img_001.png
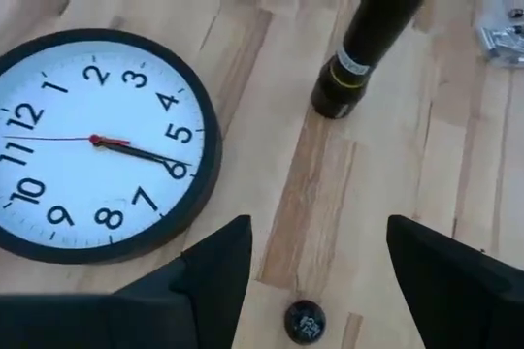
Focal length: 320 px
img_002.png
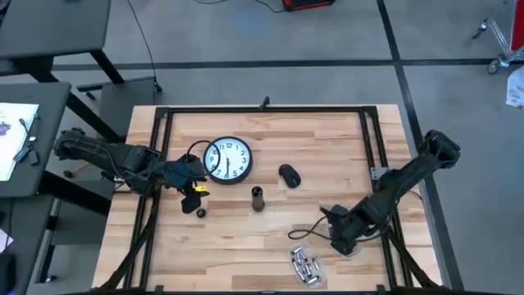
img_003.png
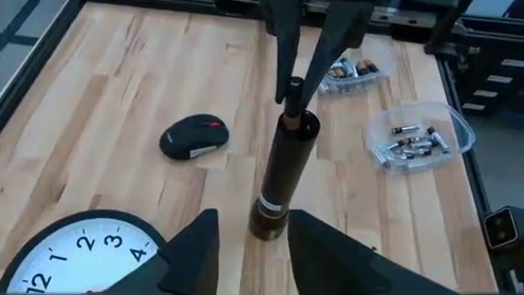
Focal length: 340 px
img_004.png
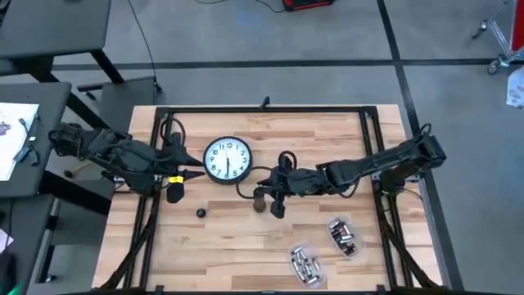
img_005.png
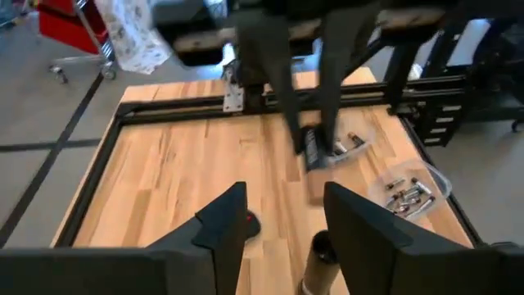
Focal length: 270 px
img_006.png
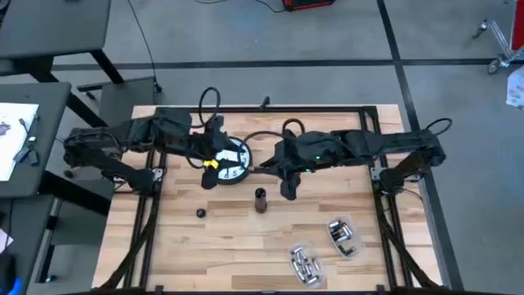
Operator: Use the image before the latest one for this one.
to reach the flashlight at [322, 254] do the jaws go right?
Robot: yes
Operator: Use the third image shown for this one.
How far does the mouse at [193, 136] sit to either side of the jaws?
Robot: 59 mm left
